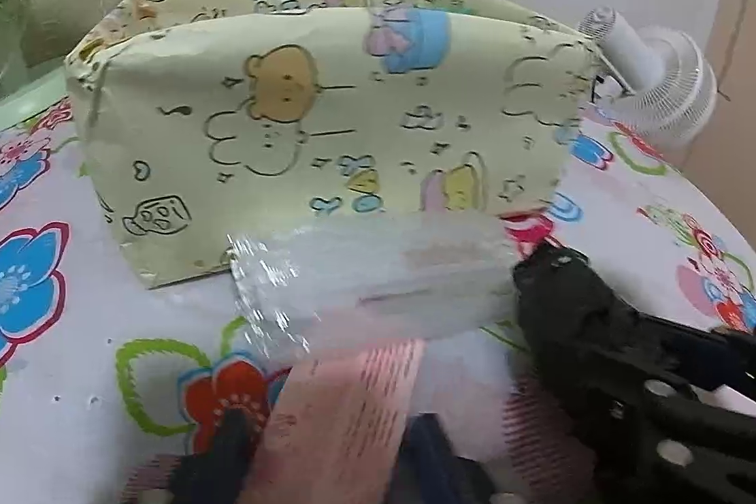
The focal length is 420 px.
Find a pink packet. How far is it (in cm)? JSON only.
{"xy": [309, 502], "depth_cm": 10.7}
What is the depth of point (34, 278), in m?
0.166
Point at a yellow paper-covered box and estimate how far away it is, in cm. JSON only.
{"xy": [229, 108], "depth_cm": 10.5}
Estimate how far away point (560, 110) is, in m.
0.139
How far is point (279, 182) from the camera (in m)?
0.133
